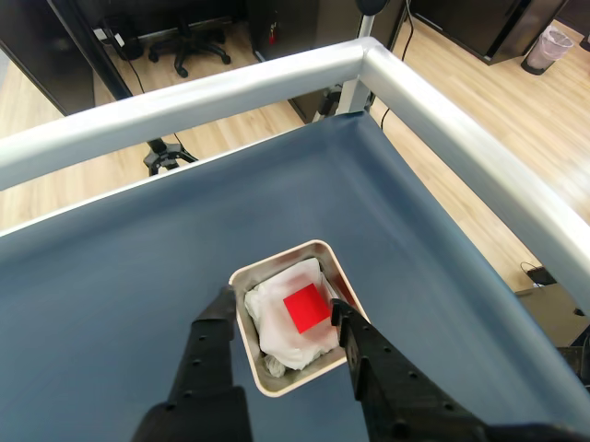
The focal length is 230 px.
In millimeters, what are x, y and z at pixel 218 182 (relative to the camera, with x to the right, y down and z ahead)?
(-73, -40, 237)

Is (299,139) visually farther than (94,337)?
Yes

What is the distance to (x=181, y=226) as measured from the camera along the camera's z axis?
0.721 ft

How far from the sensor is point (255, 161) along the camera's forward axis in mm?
249

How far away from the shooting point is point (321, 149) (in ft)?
0.847

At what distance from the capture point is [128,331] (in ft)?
0.612

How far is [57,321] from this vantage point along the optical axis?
0.187 meters

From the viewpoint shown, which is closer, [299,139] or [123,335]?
[123,335]

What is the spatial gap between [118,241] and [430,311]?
0.945 feet

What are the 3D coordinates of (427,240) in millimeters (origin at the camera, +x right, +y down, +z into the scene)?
(135, 19, 220)

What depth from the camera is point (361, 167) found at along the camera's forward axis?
25.1 centimetres

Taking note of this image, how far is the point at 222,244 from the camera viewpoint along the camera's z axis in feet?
0.705

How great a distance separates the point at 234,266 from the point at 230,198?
0.230ft

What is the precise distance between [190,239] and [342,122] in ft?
0.692

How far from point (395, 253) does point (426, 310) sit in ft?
0.175

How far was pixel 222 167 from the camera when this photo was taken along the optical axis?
24.3 centimetres
